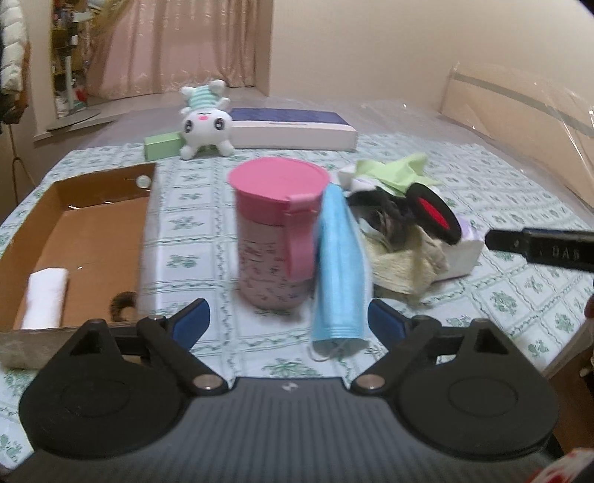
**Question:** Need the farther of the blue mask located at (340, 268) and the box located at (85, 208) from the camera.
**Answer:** The box

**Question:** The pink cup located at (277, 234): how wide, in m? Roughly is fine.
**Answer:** 0.07 metres

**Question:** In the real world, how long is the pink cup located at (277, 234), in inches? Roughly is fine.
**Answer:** 6 inches

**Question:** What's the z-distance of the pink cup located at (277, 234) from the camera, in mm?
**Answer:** 232 millimetres

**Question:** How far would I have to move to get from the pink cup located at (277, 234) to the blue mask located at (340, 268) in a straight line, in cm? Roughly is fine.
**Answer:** 7 centimetres

